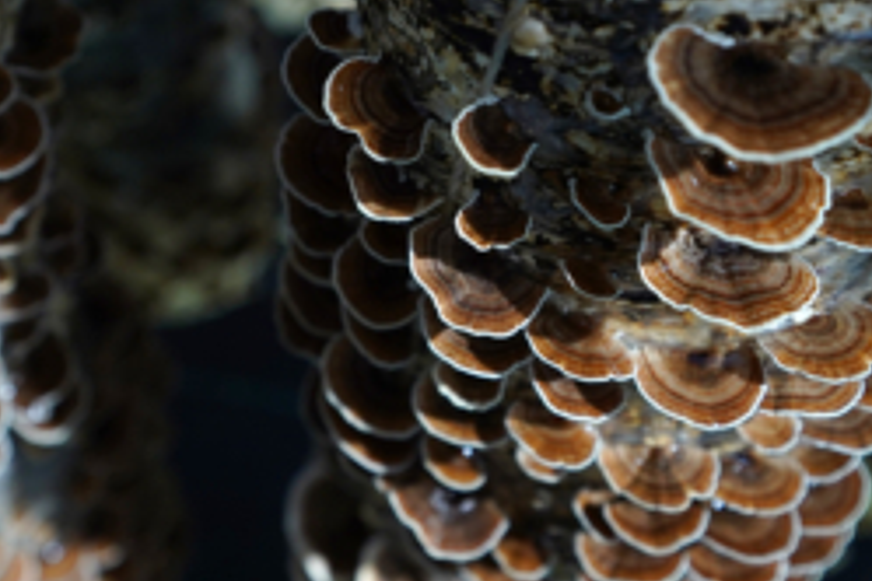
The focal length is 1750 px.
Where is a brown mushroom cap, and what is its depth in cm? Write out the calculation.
Location: (758, 96)
Endpoints: (649, 68), (863, 124)
Size in the image = √((863 - 649)² + (124 - 68)²) = 221 px
Physical size ≈ 4.0 cm
Distance = focal length × physical size / size in the image = 1750 × 4.0 / 221 = 31.7 cm
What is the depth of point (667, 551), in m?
0.429
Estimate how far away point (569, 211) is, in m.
0.378
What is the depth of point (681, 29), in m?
0.322
